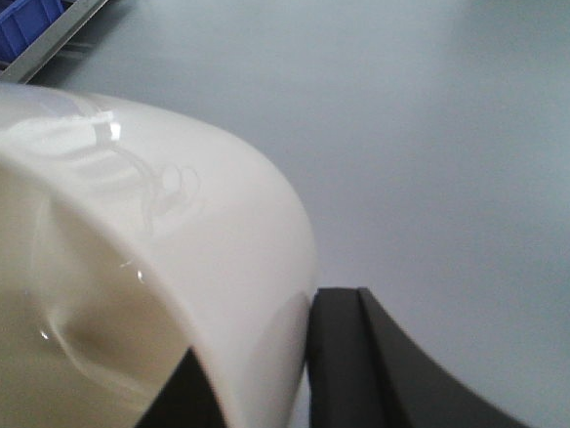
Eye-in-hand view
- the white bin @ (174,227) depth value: 0.09 meters
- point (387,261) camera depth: 1.24 meters
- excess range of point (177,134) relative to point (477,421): 0.05 meters
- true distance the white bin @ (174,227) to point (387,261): 1.19 meters
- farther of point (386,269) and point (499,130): Point (499,130)
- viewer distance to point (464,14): 1.79 meters
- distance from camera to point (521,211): 1.25 meters
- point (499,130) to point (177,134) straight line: 1.49 meters
